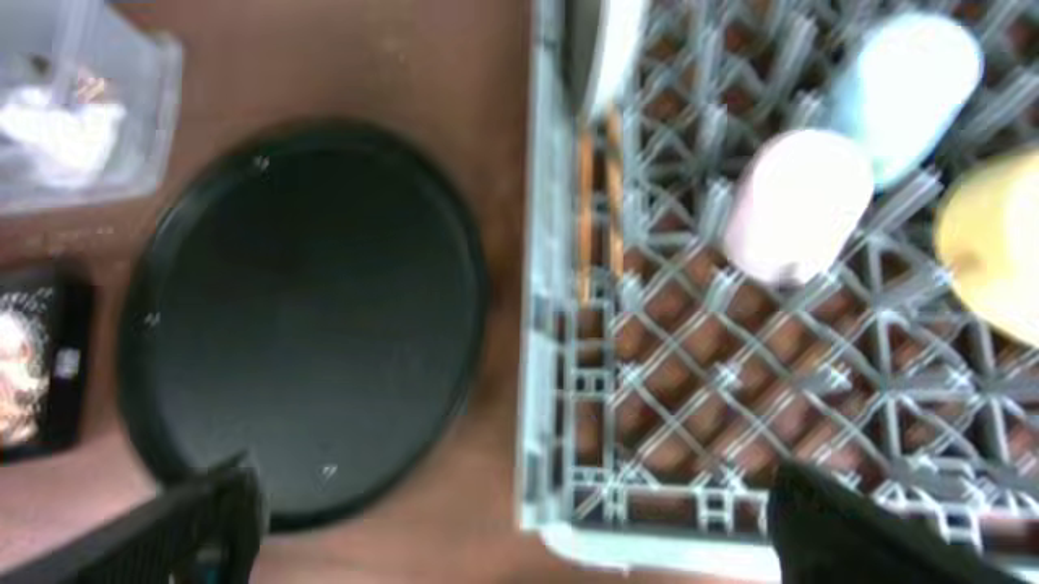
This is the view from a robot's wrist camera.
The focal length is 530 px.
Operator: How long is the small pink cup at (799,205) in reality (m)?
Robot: Roughly 0.101 m.
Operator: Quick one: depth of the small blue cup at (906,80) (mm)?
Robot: Depth: 277 mm.
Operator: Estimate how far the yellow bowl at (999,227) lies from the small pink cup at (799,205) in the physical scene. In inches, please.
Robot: Estimated: 4.0 in.
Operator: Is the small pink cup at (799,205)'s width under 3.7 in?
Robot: yes
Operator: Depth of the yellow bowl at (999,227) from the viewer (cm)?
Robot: Looks like 27.1 cm.
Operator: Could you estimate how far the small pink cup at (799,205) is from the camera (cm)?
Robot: Roughly 27.7 cm from the viewpoint.
